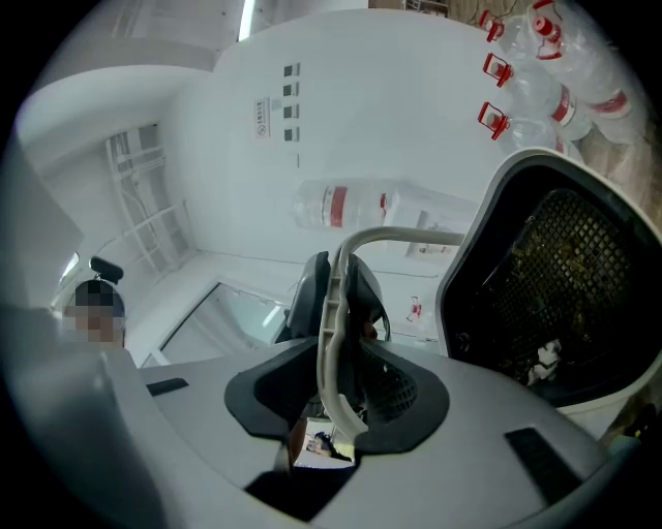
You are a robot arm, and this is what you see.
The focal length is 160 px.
From the camera, how far is point column 310, row 239? Reply in plain English. Around 1155 mm.
Tell me how far into the scene point column 356, row 287 sits, measured from the camera. Reply in plain English. 109 mm.
How far into the scene is point column 205, row 315, counting from the camera? Reply in plain English. Approximately 1367 mm.
Which one is closer up, point column 238, row 372 or point column 362, row 226? Reply in plain English. Point column 238, row 372 is in front.
the depth at point column 375, row 185? Reply in plain English. About 729 mm from the camera.
What's the depth of point column 269, row 323 in this frame? Reply in plain English. I'd say 1528 mm.
